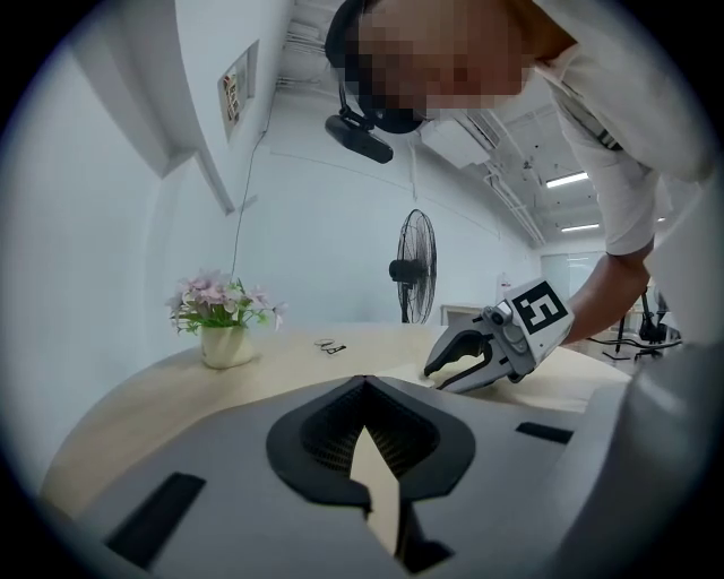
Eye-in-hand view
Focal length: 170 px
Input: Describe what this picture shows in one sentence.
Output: A fisheye view over a gripper's jaws shows a person in a light-colored top leaning over a pale wooden table with another gripper in use, a pot of flowers on the table, and a fan near a pale wall.
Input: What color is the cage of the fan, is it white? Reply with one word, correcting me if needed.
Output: Black
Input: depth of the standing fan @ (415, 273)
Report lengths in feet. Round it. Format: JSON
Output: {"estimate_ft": 3}
